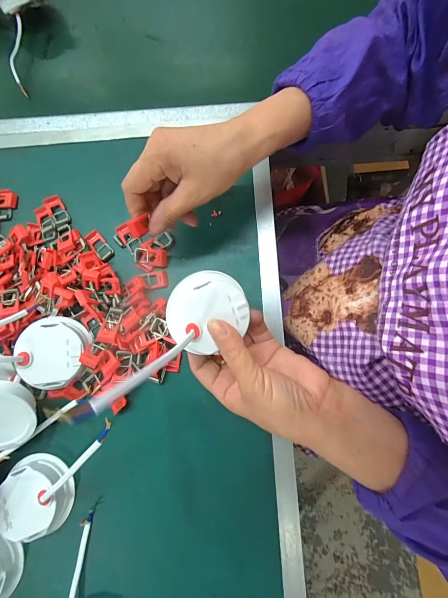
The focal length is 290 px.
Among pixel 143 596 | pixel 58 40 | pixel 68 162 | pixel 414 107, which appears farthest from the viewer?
pixel 58 40

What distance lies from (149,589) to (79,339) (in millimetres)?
245

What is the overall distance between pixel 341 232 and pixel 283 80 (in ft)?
0.693

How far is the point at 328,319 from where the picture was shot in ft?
1.062

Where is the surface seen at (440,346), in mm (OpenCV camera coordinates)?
(145, 31, 199)

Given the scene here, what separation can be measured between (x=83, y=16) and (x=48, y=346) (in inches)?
78.04

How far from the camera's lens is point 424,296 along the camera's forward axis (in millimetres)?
207

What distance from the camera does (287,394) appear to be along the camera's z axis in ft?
0.716

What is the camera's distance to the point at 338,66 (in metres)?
0.229

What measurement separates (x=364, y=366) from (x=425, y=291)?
105 mm

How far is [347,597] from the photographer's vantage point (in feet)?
3.185

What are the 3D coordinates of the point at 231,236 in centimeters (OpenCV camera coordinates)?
(0.8, -7.3, 32.7)

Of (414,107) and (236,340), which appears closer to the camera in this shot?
(236,340)

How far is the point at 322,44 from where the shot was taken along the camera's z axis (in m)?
0.240

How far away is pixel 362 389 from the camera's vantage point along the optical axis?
0.297 metres

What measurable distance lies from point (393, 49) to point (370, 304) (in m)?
0.222

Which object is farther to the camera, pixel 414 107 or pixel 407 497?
pixel 414 107

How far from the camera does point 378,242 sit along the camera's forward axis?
30.3 cm

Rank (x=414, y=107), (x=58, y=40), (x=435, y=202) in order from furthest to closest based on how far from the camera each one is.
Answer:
(x=58, y=40) > (x=414, y=107) > (x=435, y=202)

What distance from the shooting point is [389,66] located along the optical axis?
240 millimetres

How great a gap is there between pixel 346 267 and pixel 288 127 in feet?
0.533

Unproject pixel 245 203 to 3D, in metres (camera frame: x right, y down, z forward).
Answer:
(0.024, -0.112, 0.328)

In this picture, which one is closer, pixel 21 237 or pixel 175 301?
pixel 175 301
